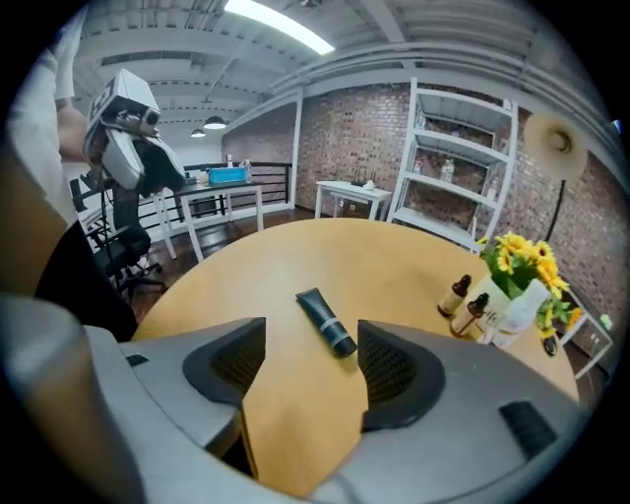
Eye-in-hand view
Q1. Give me the depth of the tube at (328,323). Tell me briefly.
A1. Roughly 17cm.

Q2. Which is at less depth: the spot at pixel (281,196) or the spot at pixel (411,280)? Tell me briefly.
A2. The spot at pixel (411,280).

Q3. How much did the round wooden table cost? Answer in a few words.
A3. Can't tell from the photo.

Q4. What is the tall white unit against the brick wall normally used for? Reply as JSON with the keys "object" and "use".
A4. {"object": "shelving unit", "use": "storing or displaying things"}

Q5. The spot at pixel (376,122) — depth? Tell me briefly.
A5. Looks like 168cm.

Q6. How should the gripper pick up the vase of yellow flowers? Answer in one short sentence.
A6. Grip the vase gently by its body and keep it upright, without crushing the flowers.

